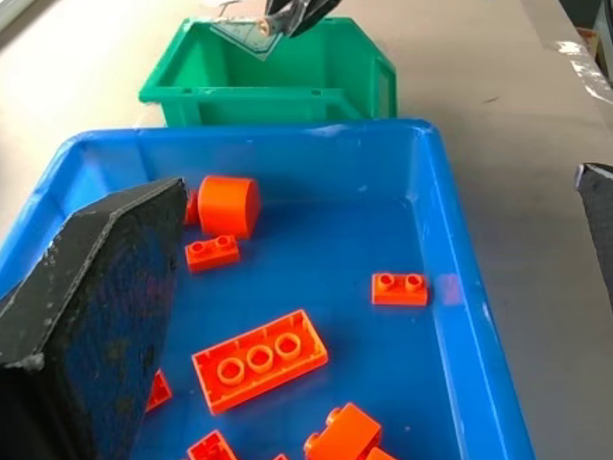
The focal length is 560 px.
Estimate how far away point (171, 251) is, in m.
0.09
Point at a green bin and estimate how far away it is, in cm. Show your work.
Pixel: (328, 73)
Edges: (151, 73), (392, 67)
Size in the image = sqrt((392 - 151)^2 + (73 - 67)^2) = 241 px
Actual size ≈ 18.2 cm
Depth = focal length * actual size / size in the image = 560 * 18.2 / 241 = 42.3 cm
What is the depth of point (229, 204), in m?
0.33
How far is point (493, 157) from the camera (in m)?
0.40
